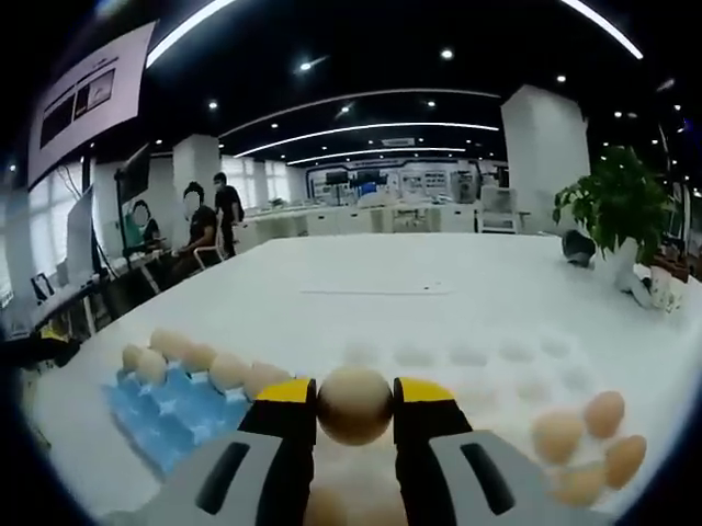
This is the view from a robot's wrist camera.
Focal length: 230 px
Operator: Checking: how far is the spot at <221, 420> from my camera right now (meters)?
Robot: 0.128 m
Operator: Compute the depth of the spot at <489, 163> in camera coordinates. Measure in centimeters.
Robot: 465.5 cm
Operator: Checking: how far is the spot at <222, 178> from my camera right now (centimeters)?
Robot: 294.8 cm
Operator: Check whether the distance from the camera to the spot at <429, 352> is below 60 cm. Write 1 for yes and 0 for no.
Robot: 1
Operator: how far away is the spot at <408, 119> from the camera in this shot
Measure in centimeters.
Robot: 409.0 cm
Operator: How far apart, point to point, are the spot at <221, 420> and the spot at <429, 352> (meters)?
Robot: 0.226 m
